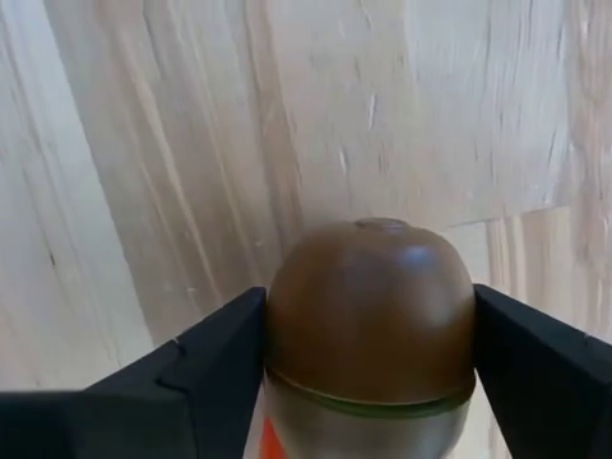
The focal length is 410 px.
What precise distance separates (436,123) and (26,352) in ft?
0.459

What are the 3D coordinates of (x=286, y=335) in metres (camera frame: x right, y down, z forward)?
(-0.004, 0.023, 0.091)

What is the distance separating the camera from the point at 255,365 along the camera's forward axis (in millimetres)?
91

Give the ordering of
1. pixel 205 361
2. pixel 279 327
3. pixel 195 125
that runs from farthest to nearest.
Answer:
1. pixel 195 125
2. pixel 279 327
3. pixel 205 361

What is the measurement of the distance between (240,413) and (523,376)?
0.055m

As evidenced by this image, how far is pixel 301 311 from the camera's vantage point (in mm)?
89

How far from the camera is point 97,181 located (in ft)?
0.387

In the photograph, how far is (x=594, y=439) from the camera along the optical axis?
0.058 m

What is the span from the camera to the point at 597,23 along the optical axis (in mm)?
107

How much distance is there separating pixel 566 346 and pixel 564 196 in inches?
2.64

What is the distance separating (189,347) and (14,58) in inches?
3.61

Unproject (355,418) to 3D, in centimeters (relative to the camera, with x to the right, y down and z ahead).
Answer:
(1.0, 3.9, 8.4)

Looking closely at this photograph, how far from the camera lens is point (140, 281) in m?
0.125

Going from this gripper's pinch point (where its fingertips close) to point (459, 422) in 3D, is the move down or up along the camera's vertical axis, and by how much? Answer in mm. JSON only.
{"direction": "down", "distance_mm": 24}

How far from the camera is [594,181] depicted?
117mm

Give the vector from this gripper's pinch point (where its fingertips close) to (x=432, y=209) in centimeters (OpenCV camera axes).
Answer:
(2.0, -2.5, 1.2)

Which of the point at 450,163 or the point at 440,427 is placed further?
the point at 450,163

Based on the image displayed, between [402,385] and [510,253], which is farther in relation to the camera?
[510,253]

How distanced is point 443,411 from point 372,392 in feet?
0.054

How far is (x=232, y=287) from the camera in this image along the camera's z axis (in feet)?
0.414

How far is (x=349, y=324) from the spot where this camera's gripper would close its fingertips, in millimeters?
25

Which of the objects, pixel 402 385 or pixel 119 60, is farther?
pixel 119 60

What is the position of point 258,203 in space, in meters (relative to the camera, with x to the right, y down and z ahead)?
(-0.013, -0.007, 0.120)

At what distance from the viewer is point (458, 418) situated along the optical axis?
89 millimetres

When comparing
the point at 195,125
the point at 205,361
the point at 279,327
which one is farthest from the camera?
the point at 195,125

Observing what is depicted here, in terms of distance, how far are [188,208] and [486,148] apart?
8.7 centimetres

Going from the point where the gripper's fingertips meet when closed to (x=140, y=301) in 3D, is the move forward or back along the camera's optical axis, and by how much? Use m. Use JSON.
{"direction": "forward", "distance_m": 0.019}
